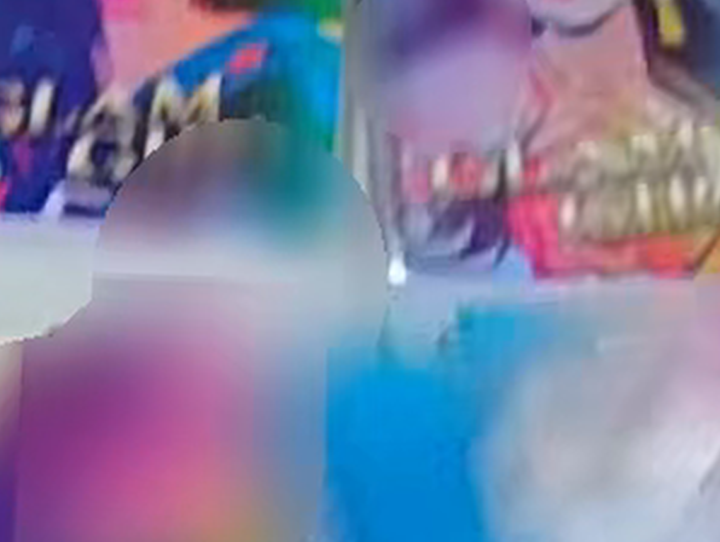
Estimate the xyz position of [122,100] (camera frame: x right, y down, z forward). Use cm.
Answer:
(-8.2, -5.9, 60.3)

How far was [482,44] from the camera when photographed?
24.55 inches

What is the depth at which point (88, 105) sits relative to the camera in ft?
1.97

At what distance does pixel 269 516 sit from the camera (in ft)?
1.72

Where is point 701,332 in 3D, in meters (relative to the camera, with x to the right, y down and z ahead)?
(0.101, 0.019, 0.534)

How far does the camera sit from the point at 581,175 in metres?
0.59

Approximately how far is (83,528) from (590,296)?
17.3 cm

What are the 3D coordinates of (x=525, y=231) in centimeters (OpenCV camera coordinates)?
(5.3, -1.3, 57.9)

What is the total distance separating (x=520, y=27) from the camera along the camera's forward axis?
628 millimetres

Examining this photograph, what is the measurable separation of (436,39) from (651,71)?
74mm

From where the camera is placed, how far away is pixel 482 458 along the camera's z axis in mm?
326

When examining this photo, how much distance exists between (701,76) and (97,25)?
210 millimetres

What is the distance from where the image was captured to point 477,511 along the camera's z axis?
1.055 feet

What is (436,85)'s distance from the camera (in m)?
0.61

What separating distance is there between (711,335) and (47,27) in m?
0.25

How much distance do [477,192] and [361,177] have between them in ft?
0.13

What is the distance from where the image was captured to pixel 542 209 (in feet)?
1.92
